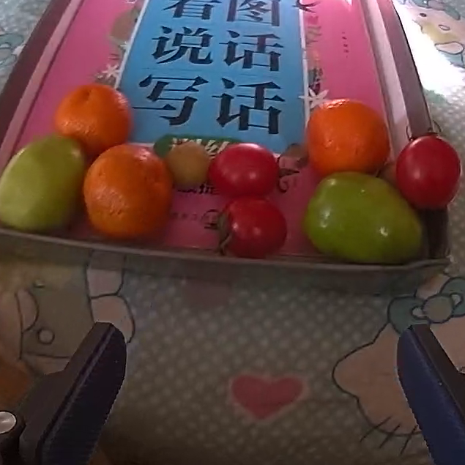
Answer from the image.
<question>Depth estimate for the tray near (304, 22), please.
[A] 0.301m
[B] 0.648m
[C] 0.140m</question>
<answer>[A]</answer>
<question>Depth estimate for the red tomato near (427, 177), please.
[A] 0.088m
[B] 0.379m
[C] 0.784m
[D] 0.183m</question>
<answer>[D]</answer>
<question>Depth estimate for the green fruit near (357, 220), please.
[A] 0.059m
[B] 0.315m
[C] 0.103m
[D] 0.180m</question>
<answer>[D]</answer>
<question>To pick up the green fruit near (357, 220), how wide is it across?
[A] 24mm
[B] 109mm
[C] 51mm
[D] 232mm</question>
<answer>[C]</answer>
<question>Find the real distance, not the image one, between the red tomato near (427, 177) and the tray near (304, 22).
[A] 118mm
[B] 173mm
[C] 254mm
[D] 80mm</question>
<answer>[B]</answer>
